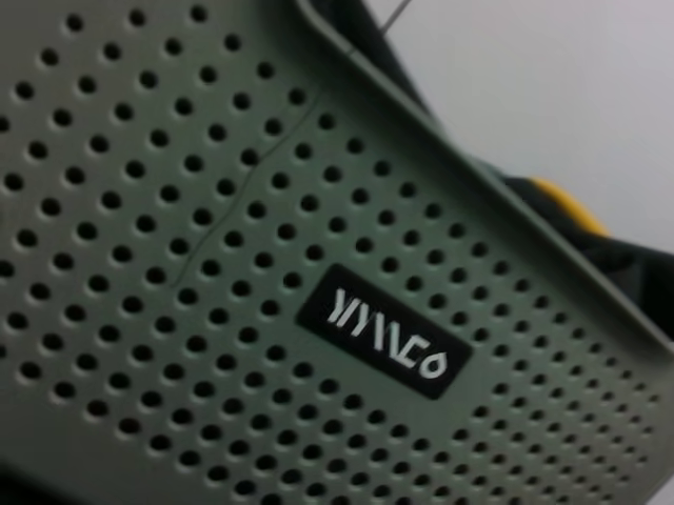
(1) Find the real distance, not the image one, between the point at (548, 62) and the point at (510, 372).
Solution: 319 mm
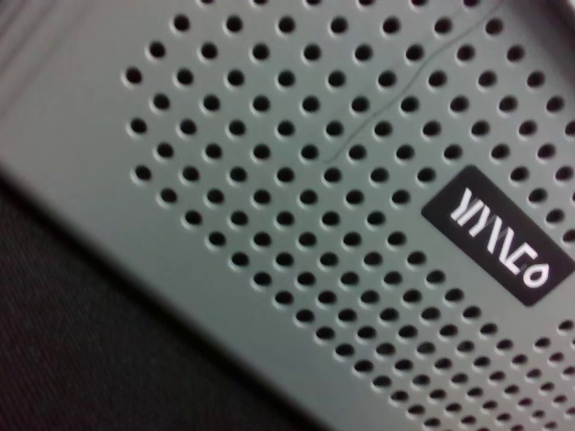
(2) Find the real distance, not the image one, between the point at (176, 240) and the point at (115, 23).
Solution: 62 mm
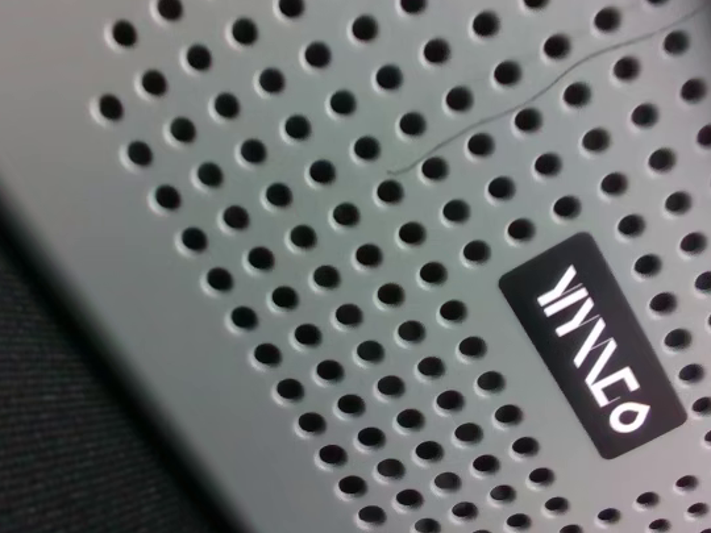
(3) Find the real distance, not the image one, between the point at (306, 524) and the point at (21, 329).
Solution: 78 mm
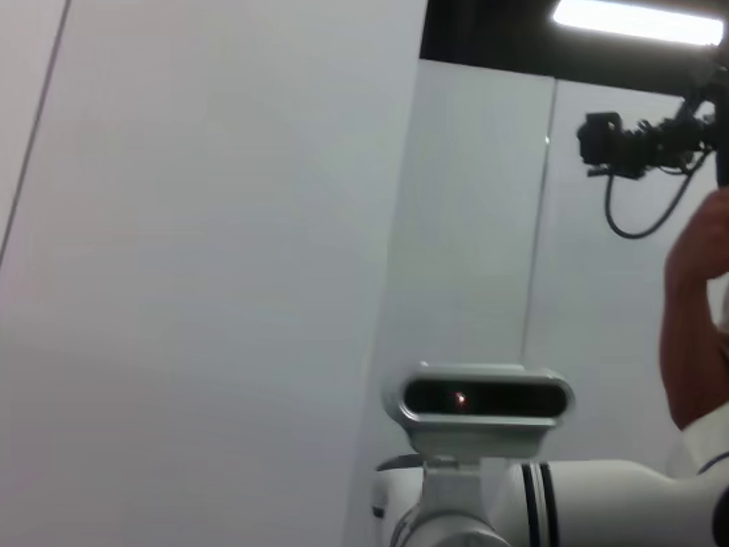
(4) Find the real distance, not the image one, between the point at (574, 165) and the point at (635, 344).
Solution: 355 mm
